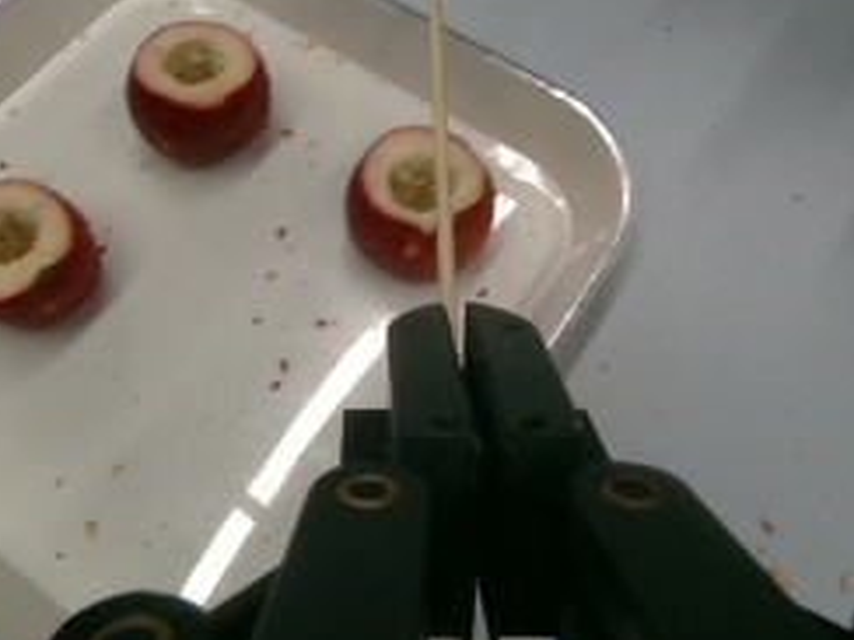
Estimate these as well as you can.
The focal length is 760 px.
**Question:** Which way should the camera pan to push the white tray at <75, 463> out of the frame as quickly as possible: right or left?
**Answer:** right

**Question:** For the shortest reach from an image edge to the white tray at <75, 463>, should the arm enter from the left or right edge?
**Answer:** left

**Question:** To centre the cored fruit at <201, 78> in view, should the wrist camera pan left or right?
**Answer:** left

